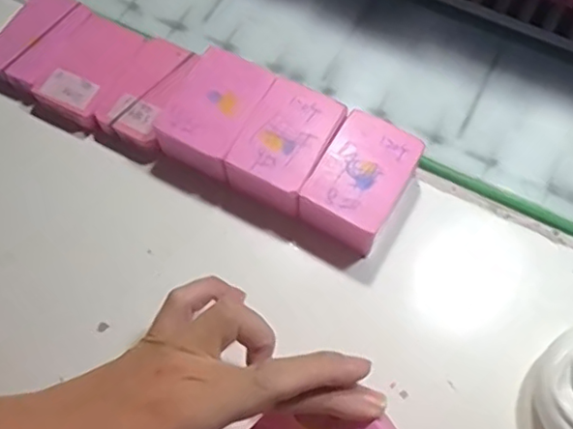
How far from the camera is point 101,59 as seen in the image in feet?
1.322

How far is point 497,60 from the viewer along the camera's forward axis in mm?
414

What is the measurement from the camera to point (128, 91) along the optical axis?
0.389 m

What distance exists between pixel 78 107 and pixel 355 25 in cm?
19.3

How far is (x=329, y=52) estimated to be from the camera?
41.7cm

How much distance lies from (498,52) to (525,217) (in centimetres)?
11.9

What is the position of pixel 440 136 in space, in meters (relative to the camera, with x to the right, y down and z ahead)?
(0.098, -0.050, 0.389)

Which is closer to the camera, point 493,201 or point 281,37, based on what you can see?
point 493,201

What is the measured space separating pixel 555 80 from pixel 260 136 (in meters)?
0.206

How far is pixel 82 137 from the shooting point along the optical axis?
0.405 metres

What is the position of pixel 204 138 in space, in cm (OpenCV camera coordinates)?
(-4.8, -4.5, 36.1)

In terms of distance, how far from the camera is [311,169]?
353mm

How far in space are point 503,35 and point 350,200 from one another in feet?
0.596

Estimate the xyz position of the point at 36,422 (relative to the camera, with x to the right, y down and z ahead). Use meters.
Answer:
(-0.107, 0.089, 0.268)

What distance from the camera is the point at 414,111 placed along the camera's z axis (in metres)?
0.397

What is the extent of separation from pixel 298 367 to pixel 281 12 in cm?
26.5

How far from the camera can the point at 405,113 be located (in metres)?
0.398

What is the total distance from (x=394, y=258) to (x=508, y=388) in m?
0.094

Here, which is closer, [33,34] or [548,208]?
[548,208]

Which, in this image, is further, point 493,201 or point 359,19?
point 359,19

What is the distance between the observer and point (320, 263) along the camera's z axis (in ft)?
1.209
